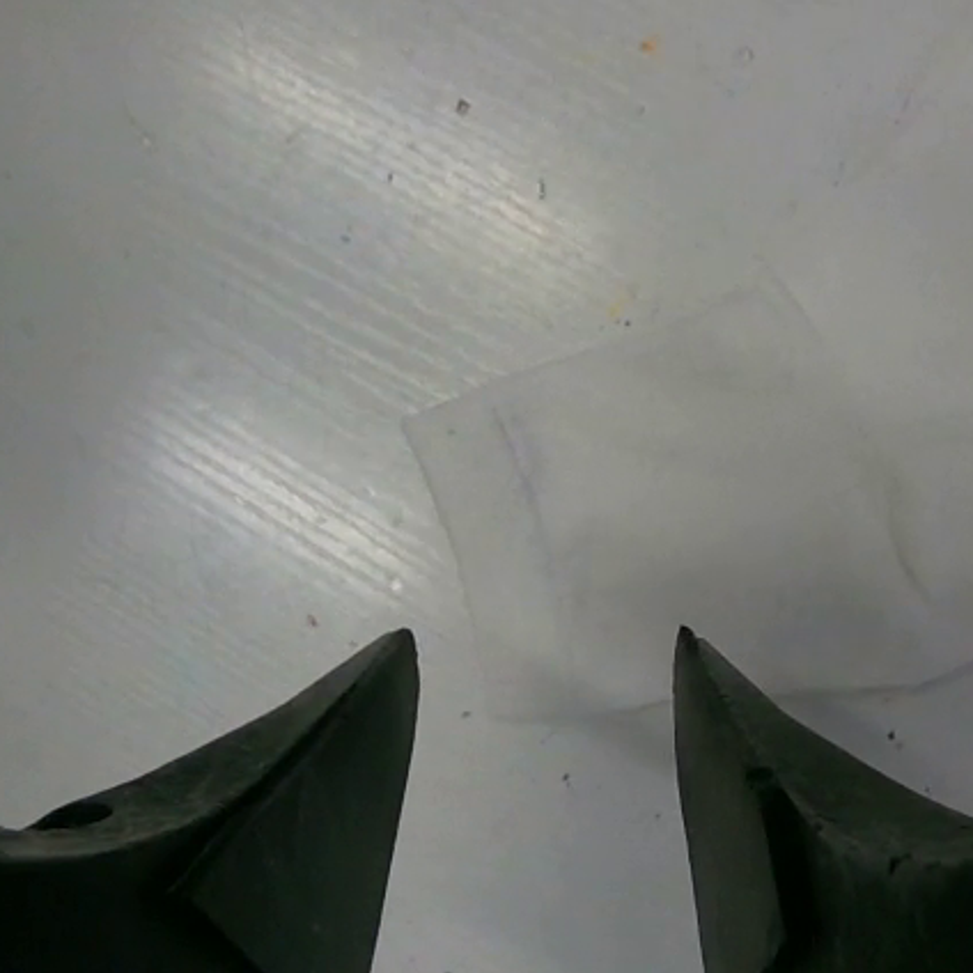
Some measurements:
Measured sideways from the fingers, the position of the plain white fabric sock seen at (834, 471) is 7 cm to the right.
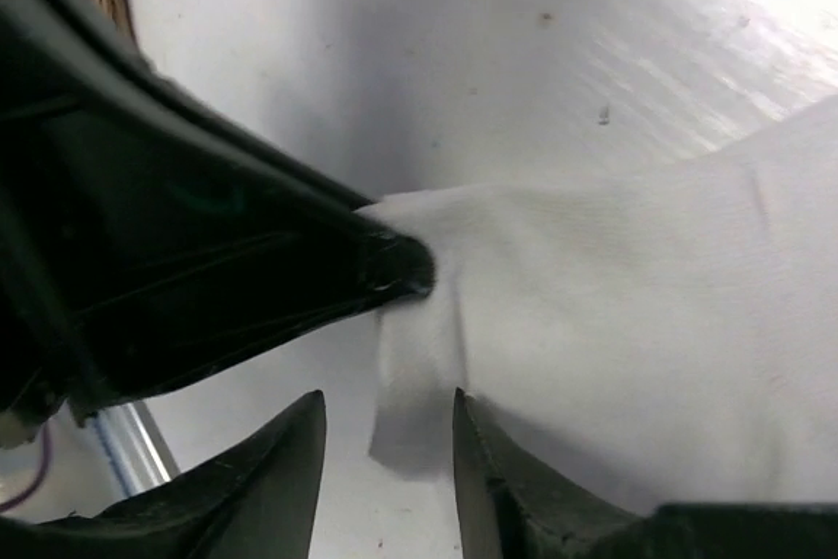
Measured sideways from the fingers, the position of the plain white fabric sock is 6 cm to the right.
